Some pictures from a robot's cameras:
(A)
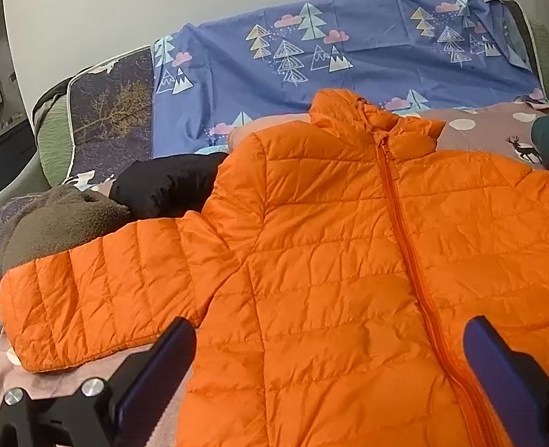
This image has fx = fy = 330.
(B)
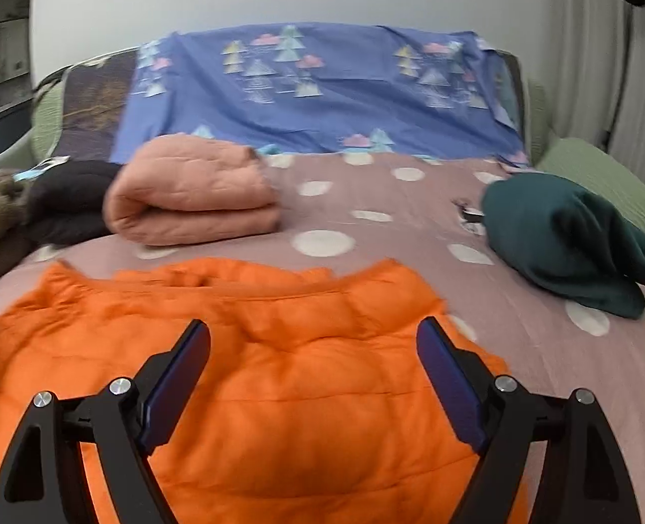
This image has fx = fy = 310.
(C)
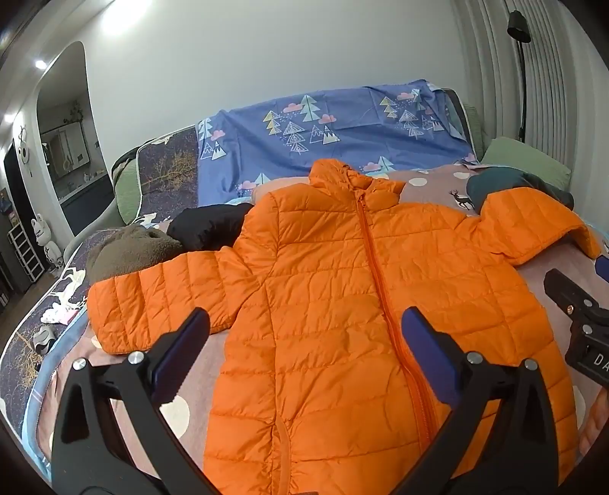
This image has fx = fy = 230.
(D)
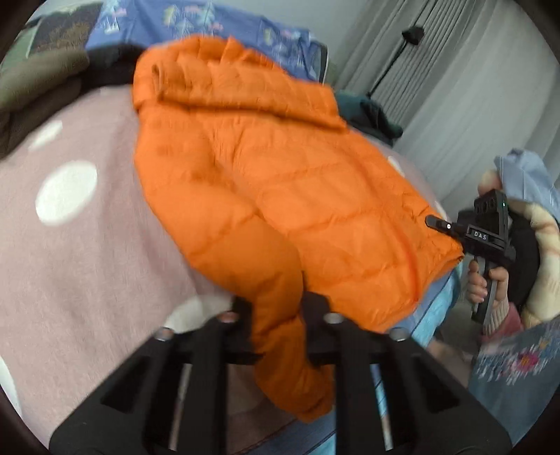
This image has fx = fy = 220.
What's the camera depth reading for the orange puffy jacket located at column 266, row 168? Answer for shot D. about 19.0 cm
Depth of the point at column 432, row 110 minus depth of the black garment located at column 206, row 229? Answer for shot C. about 55.2 cm
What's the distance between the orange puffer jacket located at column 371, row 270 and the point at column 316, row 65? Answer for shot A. about 92.1 cm
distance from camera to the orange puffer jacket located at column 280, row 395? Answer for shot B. about 15.4 cm
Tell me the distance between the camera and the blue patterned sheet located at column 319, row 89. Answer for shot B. about 89.0 cm
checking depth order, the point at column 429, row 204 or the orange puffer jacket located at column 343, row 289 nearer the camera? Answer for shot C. the orange puffer jacket located at column 343, row 289
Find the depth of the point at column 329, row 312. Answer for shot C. about 29.5 cm
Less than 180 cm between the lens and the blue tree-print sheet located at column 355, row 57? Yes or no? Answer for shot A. yes
